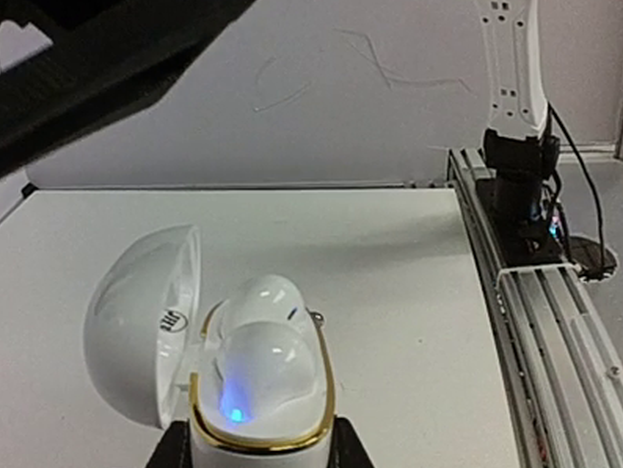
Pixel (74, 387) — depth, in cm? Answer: 48.0 centimeters or so.
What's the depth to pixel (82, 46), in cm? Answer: 8.0 centimeters, roughly.
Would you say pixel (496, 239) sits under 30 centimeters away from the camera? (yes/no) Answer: no
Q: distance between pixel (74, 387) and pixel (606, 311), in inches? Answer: 21.6 inches
